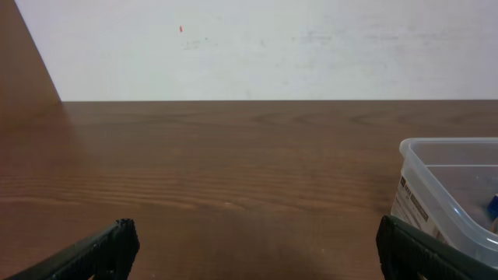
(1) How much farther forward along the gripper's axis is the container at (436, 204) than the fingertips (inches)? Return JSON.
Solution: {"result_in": 3.4}
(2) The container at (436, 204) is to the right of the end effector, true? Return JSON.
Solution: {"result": true}
